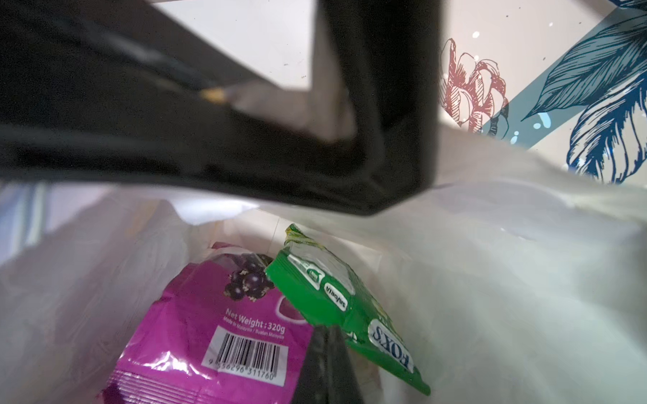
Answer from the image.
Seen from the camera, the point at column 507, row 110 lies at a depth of 0.460 m.
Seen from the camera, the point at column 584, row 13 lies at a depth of 0.343 m.
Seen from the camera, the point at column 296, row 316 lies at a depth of 0.176 m.
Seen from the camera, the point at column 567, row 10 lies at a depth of 0.354 m.
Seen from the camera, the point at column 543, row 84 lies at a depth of 0.408 m.
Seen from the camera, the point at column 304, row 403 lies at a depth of 0.061 m.
